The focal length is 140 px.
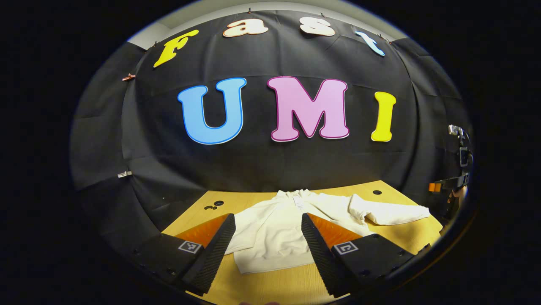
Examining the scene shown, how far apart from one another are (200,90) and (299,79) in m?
0.435

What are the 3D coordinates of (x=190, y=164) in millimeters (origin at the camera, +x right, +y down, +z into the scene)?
(-429, 60, 640)

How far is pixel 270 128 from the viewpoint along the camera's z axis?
21.36 inches

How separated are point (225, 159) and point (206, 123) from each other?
0.688 ft

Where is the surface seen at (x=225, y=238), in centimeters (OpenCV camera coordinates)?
(-4.3, 9.1, 10.3)

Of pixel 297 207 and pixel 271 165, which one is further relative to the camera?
pixel 271 165

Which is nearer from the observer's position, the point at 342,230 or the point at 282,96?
the point at 342,230

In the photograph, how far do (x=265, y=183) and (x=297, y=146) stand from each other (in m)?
0.276

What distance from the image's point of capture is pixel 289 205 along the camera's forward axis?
56.7cm

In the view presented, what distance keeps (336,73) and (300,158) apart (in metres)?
0.477

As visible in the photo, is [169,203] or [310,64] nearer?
[310,64]

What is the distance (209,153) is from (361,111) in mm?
758

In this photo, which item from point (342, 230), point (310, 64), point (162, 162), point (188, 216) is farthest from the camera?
point (162, 162)

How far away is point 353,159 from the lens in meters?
0.587

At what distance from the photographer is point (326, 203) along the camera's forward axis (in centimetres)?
53.6

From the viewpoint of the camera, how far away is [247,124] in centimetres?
54.0

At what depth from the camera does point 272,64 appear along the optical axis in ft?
1.471

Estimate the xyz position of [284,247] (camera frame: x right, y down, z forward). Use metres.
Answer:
(0.044, 0.308, 0.313)

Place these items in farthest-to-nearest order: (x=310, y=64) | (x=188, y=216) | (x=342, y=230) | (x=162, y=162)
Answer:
(x=162, y=162) > (x=188, y=216) > (x=310, y=64) > (x=342, y=230)

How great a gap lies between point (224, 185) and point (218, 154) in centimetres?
22.8

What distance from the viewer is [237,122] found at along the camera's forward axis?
533 mm

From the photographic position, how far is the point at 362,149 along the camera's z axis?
0.565 meters

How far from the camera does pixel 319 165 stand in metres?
0.608
